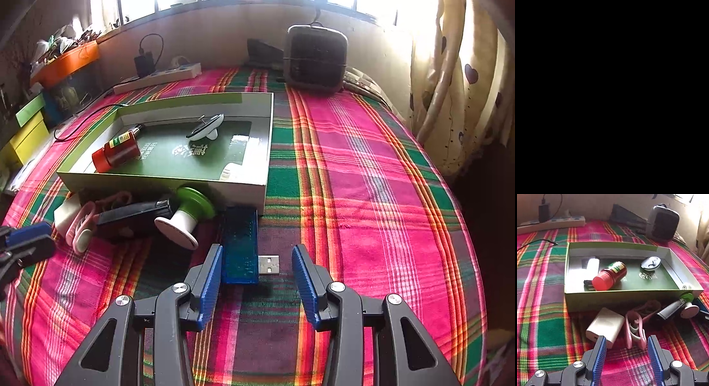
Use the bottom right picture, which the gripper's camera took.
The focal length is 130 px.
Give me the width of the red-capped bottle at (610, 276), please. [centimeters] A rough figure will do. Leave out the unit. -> 3
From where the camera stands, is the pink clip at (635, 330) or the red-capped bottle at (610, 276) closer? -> pink clip
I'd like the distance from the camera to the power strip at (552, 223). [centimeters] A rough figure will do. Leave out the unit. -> 33
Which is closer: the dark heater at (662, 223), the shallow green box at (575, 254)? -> shallow green box
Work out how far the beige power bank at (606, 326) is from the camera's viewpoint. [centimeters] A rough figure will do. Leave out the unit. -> 14
